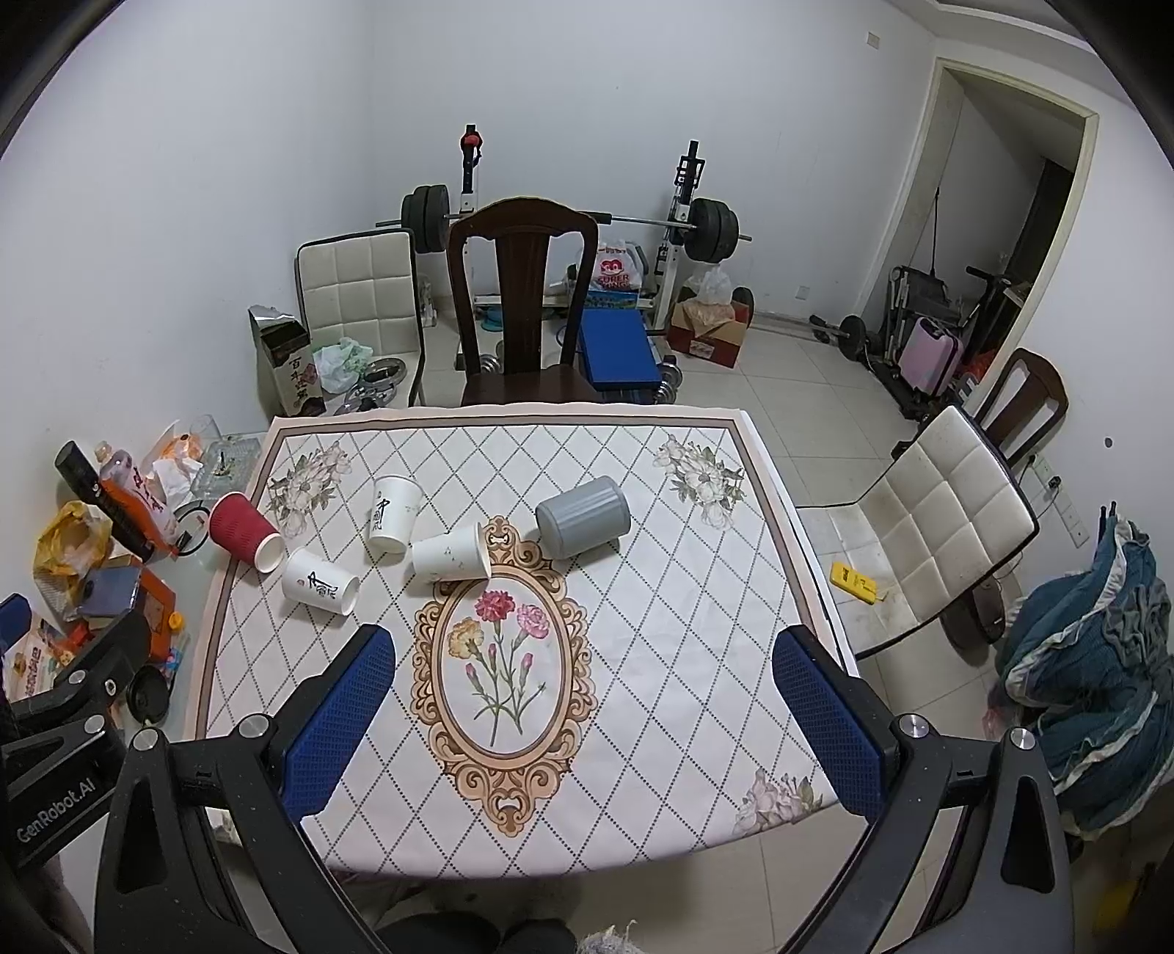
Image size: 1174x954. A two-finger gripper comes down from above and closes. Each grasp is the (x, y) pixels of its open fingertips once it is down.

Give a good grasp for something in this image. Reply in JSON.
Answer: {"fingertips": [[308, 611], [333, 559]]}

